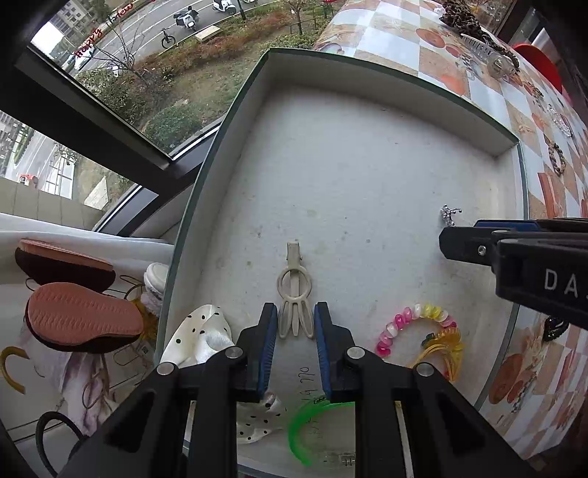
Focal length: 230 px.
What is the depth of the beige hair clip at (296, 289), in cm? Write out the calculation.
Actual size ≈ 2.0 cm
Endpoints: (277, 290), (311, 289)
Size in pixels = √((311 - 277)² + (290 - 289)²) = 34 px
Depth = focal length × actual size / size in pixels = 230 × 2.0 / 34 = 13.5 cm
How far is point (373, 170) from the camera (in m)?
0.138
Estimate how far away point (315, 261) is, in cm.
13.6
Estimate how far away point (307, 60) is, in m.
0.122
